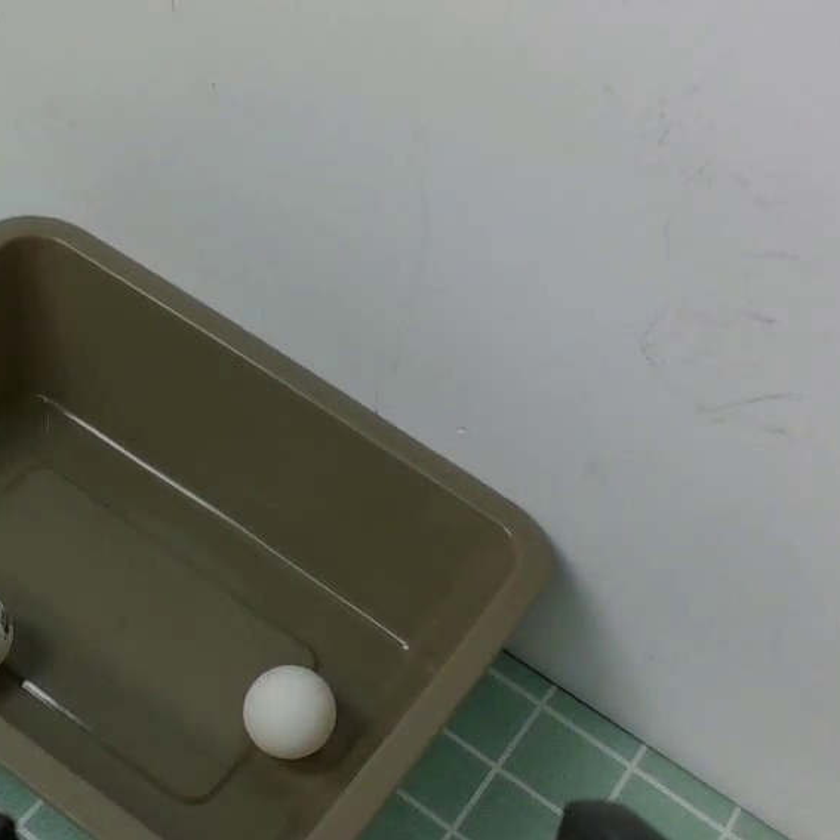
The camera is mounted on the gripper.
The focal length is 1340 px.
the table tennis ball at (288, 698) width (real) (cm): 3.9
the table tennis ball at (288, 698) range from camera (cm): 56.6
